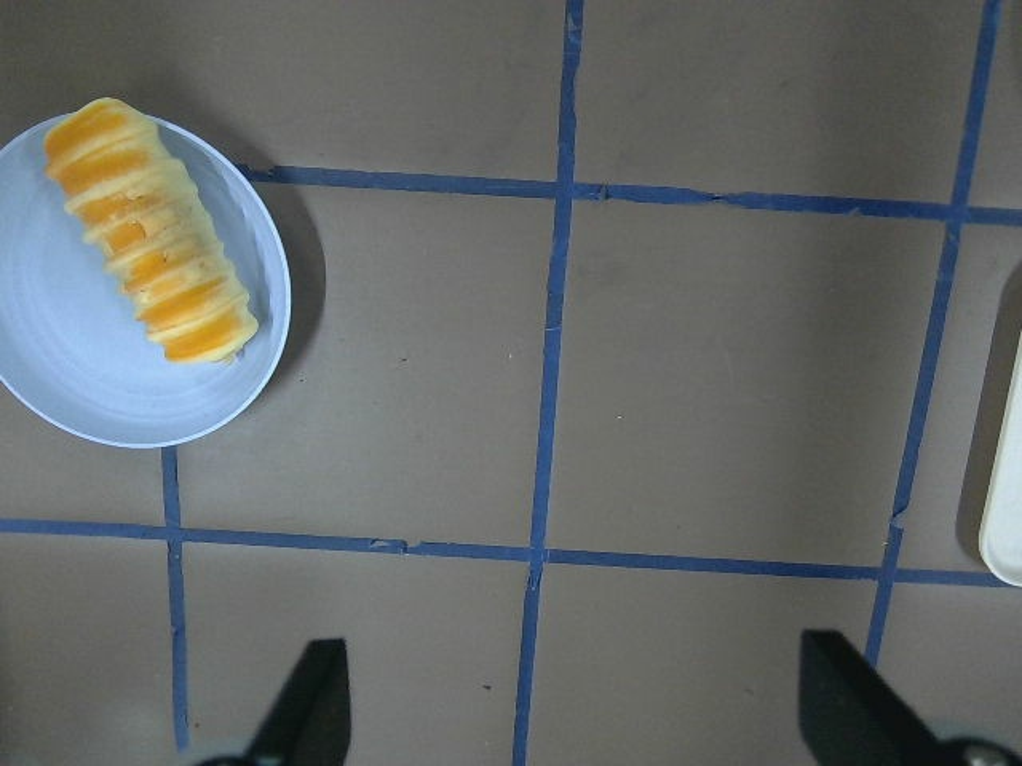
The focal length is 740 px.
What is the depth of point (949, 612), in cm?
50.8
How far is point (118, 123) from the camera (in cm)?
39.2
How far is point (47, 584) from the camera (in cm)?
51.1
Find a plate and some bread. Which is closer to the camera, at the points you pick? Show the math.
Plate: at (80, 374), depth ≈ 46.8 cm
Bread: at (152, 230), depth ≈ 40.2 cm
Compare the depths: 40.2 < 46.8
Closer: bread
